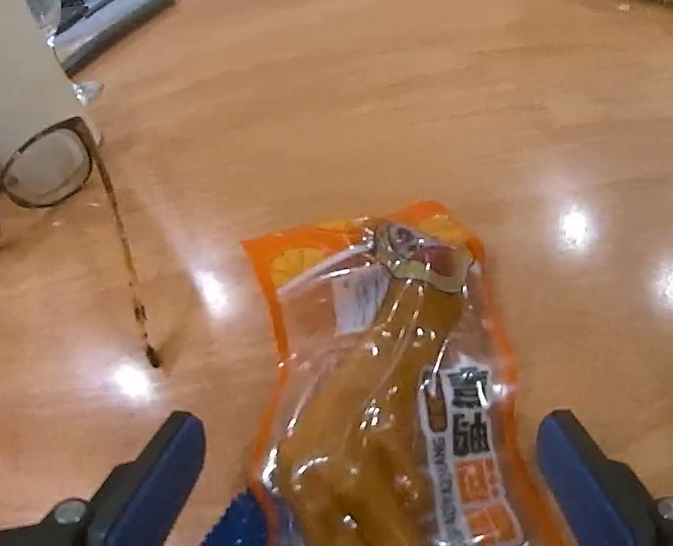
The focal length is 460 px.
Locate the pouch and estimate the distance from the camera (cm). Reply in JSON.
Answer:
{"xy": [411, 456], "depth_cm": 10.0}

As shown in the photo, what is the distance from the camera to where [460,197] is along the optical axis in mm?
166

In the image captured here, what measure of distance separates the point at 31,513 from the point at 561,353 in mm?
193

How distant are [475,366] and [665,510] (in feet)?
0.206

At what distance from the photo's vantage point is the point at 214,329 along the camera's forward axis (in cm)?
15.4

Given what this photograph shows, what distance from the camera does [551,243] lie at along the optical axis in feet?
0.481

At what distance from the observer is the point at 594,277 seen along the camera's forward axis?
0.136m

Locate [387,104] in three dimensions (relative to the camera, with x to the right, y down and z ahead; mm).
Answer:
(23, -81, 210)

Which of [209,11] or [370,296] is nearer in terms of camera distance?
[370,296]

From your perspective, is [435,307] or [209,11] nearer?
[435,307]

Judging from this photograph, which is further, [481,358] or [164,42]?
[164,42]

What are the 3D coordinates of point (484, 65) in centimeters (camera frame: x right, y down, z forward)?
(7.7, -11.3, 21.8)

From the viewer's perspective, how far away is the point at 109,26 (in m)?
0.381

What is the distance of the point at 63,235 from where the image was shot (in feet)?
0.673

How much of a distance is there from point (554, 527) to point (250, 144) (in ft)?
0.648

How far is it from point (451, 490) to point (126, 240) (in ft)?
0.550

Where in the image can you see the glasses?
(38,173)

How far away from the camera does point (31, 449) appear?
0.140 metres

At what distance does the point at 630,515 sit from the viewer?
62 millimetres
